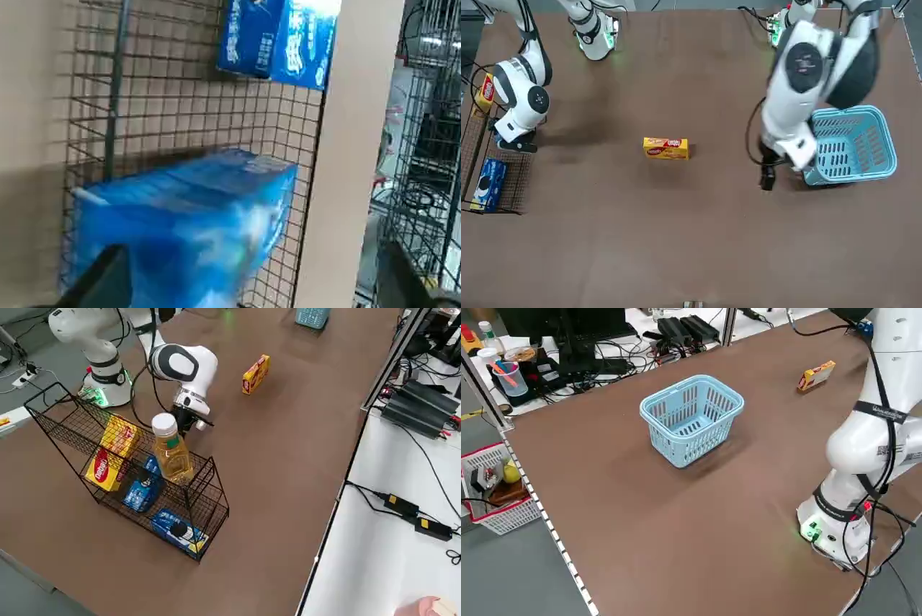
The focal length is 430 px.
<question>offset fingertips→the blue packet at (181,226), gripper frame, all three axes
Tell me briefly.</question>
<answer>0.032 m to the left, 0.001 m up and 0.015 m forward to get there.</answer>
